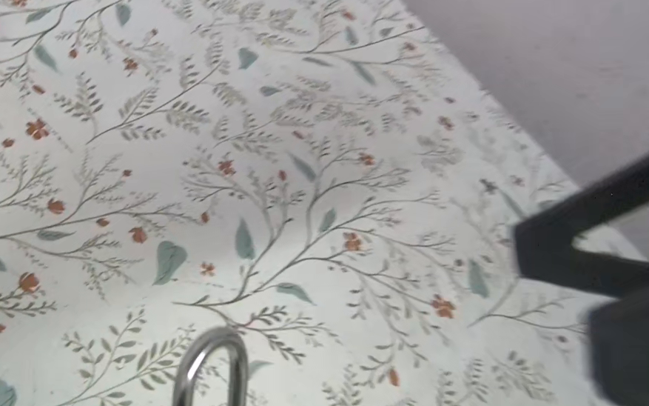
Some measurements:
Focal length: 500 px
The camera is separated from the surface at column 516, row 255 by 17.7 centimetres.
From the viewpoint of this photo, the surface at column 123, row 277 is 28.1 centimetres away.
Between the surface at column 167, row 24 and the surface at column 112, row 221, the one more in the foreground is the surface at column 112, row 221.
